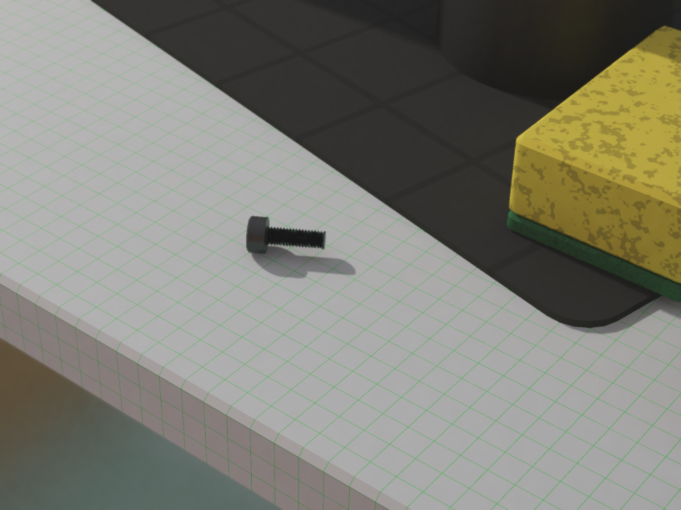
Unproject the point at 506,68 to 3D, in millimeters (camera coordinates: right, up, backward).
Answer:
(59, 67, -510)

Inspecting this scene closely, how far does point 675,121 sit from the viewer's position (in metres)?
0.435

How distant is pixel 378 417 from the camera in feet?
1.249

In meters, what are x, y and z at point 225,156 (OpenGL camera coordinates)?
(-0.039, 0.033, -0.482)

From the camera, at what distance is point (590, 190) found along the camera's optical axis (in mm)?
418

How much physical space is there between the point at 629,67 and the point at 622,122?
35mm

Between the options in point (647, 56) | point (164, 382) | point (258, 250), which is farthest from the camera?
point (647, 56)

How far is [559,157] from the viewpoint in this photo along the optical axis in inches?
16.54

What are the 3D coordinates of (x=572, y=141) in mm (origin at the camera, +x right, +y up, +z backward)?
(69, 34, -425)

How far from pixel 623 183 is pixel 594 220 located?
0.69 inches

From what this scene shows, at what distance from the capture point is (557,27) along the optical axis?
49.4cm

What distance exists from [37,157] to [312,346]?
13.4 cm

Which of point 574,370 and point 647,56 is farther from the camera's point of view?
point 647,56

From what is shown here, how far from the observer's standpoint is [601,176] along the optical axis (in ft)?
1.356

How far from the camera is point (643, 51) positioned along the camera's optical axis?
47.0cm

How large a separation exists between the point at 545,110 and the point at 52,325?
19.3cm

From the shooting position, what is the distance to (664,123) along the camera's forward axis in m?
0.434

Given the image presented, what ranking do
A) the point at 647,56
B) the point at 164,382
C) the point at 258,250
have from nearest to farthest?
the point at 164,382 < the point at 258,250 < the point at 647,56

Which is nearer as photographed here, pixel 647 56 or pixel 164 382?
pixel 164 382

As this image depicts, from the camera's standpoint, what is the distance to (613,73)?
1.503 ft

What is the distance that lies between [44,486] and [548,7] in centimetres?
85.6
